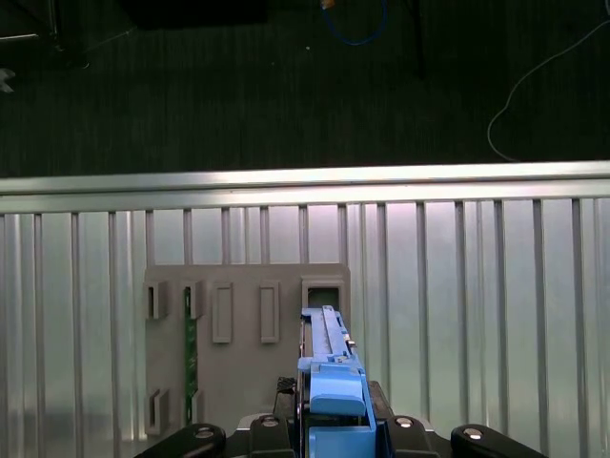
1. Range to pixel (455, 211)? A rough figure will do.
Along the camera's viewing axis, pixel (455, 211) is 384 mm out.
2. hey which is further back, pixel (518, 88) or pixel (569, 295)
For pixel (518, 88) versus pixel (569, 295), the deeper object is pixel (518, 88).
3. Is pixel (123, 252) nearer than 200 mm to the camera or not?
No
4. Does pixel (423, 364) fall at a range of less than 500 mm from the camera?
Yes
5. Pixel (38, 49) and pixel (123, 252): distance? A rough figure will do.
The distance of pixel (38, 49) from pixel (123, 252) is about 1259 mm.
